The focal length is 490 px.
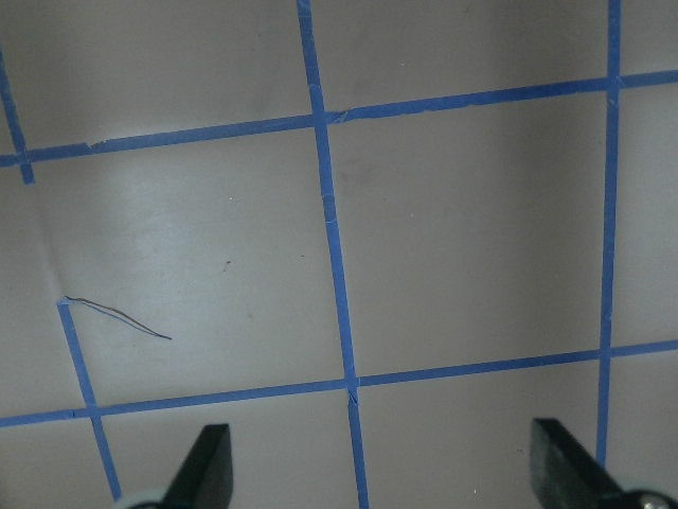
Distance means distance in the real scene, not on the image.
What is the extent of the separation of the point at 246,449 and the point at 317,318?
0.504ft

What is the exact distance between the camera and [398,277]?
436mm

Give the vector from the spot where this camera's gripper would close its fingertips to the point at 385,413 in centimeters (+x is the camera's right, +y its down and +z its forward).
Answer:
(3.0, 9.4, 31.2)

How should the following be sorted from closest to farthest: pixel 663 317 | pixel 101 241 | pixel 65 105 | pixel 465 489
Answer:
1. pixel 65 105
2. pixel 101 241
3. pixel 663 317
4. pixel 465 489

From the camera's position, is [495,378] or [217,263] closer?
[217,263]

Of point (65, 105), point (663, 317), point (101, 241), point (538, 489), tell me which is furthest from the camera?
point (663, 317)

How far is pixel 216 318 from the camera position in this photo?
17.47 inches

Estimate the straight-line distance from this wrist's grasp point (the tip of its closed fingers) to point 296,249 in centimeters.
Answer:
27.9

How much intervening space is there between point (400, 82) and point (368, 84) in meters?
0.026

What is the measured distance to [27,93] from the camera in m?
0.389

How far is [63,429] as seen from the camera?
0.471 meters

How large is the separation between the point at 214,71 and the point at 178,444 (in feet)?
1.134

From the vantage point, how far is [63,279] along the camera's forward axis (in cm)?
43.1

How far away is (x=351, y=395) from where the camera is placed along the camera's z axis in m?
0.466

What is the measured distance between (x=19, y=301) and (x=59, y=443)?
5.81 inches

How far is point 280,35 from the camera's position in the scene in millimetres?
381

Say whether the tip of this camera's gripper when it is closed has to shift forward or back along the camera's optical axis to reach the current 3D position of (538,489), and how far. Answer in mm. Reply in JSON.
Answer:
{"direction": "back", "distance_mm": 21}

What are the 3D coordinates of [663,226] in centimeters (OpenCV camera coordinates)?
(28.1, -2.5, 42.7)

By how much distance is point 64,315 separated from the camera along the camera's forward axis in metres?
0.440

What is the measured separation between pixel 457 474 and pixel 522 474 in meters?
0.066

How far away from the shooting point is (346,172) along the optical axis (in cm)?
41.0

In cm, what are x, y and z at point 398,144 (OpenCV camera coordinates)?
(4.7, -9.0, 40.5)

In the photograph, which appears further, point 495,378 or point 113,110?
point 495,378

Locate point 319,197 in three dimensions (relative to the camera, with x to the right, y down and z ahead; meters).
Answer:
(-0.018, -0.048, 0.416)

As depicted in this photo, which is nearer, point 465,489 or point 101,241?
point 101,241

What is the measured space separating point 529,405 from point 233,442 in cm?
28.7

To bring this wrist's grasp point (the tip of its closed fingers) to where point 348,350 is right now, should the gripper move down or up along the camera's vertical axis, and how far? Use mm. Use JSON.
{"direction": "down", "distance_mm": 31}
